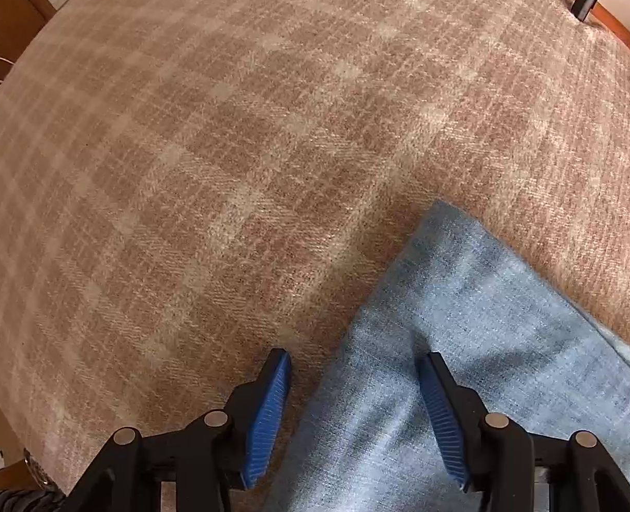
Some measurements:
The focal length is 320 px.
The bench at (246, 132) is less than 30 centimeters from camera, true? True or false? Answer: True.
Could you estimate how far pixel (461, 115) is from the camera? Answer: 12.8 centimeters.
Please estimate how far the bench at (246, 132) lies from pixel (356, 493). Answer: 16.1 centimeters.
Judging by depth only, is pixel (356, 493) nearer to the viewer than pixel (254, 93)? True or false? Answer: True.
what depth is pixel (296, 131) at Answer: 13.1 centimeters.
